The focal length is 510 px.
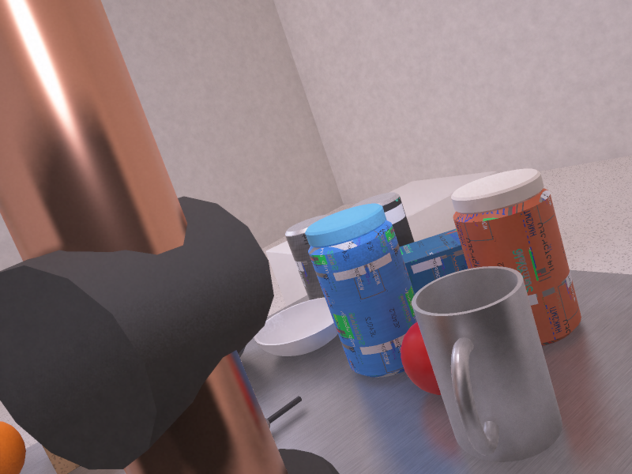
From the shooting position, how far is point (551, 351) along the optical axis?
41.7 cm

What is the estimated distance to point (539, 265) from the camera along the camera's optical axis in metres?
0.407

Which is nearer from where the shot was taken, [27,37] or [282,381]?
[27,37]

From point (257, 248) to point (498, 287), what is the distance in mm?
173

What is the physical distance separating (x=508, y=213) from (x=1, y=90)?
13.46 inches

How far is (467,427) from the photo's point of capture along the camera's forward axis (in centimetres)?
28.0

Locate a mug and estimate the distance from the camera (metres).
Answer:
[494,363], 0.303 metres

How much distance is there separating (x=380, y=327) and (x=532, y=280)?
0.132 m

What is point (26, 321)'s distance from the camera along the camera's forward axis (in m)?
0.219

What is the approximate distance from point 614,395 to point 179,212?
1.013ft

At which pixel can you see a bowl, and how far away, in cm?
(298,328), 63.6 cm

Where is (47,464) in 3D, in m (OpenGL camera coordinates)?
(-0.283, -0.240, -0.533)

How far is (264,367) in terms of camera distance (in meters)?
0.578

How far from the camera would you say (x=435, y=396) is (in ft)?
1.353

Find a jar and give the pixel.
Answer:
(364, 286)

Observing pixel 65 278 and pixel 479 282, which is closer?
pixel 65 278

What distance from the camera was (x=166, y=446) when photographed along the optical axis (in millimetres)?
245

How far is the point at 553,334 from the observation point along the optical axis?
41.9 cm

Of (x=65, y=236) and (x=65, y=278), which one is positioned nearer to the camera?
(x=65, y=278)

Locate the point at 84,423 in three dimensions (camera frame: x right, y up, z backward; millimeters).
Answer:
(-104, -83, -227)
